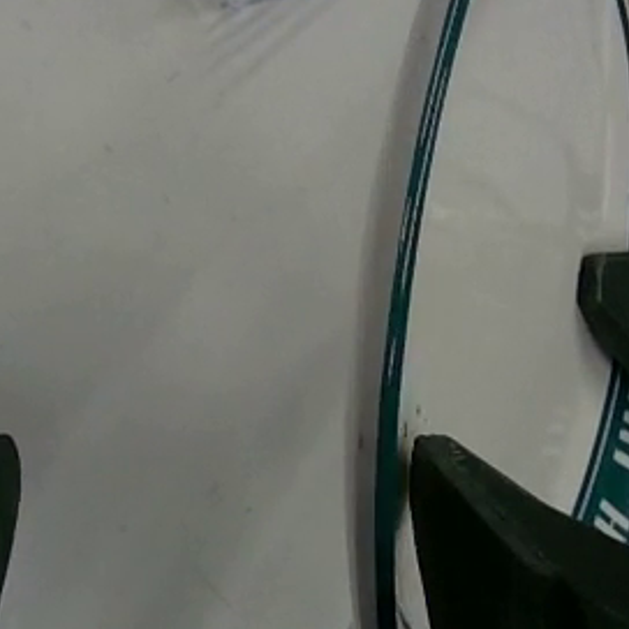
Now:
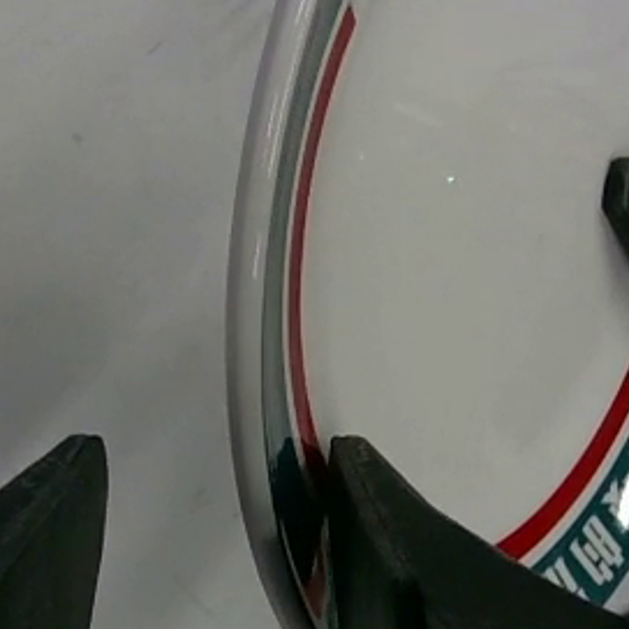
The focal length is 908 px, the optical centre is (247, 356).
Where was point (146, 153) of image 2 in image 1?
[152, 177]
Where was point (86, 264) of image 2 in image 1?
[103, 274]
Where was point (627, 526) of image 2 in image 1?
moved
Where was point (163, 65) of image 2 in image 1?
[164, 101]
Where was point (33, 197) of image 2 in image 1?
[56, 210]
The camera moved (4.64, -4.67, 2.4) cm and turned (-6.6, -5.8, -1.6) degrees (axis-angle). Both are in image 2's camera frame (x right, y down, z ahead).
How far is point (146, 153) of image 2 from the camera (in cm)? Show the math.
In image 1: (152, 177)
Lens distortion: small
With the camera's turn undone = (152, 177) rotated by (6.6, 5.8, 1.6) degrees = (250, 65)
Disparity in x = 250 - 146 = 104 px
Pixels from centre = 250 - 247 = 3 px
Depth = (focal length * move right - pixels from centre * move ahead) / disparity = (908 * 4.64 - 3 * 2.4) / 104 = (4213.12 - 7.2) / 104 = 4205.92 / 104 = 40.4 cm
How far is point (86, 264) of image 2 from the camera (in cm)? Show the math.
In image 1: (103, 274)
Lens distortion: small
With the camera's turn undone = (103, 274) rotated by (6.6, 5.8, 1.6) degrees = (198, 166)
Disparity in x = 198 - 86 = 112 px
Pixels from centre = 198 - 247 = -49 px
Depth = (focal length * move right - pixels from centre * move ahead) / disparity = (908 * 4.64 - (-49) * 2.4) / 112 = (4213.12 - (-117.6)) / 112 = 4330.72 / 112 = 38.7 cm
